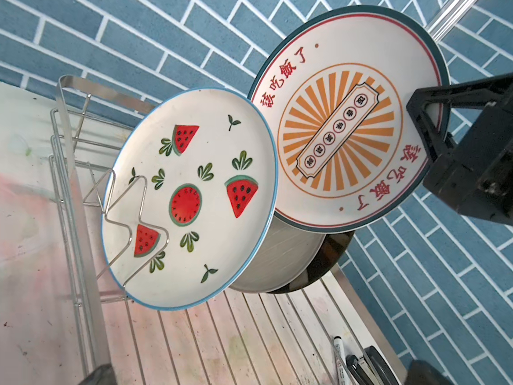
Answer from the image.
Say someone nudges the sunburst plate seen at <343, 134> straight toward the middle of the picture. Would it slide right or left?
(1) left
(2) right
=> (1) left
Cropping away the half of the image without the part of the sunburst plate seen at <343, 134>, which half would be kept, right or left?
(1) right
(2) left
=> (1) right
